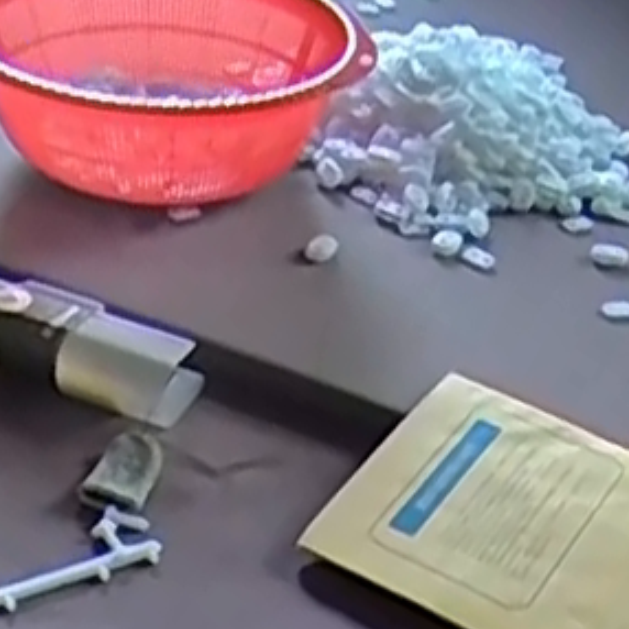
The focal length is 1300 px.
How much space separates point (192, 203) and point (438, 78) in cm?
20.8

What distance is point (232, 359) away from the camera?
0.665 meters

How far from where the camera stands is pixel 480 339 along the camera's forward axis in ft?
2.482

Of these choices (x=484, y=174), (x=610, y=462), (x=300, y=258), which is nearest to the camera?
(x=610, y=462)

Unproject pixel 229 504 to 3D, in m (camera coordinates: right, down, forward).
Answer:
(-0.039, 0.087, 0.595)

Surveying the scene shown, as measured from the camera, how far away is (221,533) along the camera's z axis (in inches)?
22.80

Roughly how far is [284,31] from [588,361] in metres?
0.320

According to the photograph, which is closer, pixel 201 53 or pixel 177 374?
pixel 177 374

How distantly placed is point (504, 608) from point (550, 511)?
2.39 inches

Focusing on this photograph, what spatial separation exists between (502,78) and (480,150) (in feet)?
0.287

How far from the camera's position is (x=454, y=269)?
772 mm

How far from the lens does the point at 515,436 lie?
2.014 feet

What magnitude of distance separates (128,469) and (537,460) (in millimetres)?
189

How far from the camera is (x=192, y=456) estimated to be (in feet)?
2.052

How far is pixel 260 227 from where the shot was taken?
31.65 inches

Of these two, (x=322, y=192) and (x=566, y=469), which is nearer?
(x=566, y=469)

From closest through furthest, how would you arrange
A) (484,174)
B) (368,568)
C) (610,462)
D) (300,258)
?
(368,568) → (610,462) → (300,258) → (484,174)

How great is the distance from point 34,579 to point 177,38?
0.481m

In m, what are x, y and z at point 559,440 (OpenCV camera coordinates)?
(0.117, 0.060, 0.614)

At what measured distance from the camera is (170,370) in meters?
0.630

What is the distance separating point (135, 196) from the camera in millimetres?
786

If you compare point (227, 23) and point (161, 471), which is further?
point (227, 23)

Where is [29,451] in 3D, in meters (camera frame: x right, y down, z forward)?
(-0.134, 0.065, 0.616)
